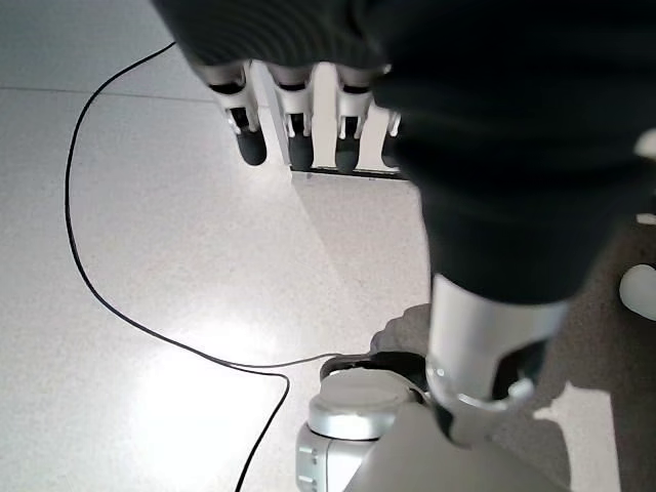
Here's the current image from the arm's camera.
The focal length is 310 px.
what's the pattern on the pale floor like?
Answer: fine speckles
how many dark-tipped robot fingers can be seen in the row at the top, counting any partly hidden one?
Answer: there are four, with one partly hidden.
Camera distance of the pale floor @ (154, 309)? Give it in centimeters. Roughly is fine.
Answer: 59 cm
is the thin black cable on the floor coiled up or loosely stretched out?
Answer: loosely stretched out
How far does the point at (58, 55) lie from the point of view of this shot? Give it in centimeters. Roughly is fine.
Answer: 78 cm
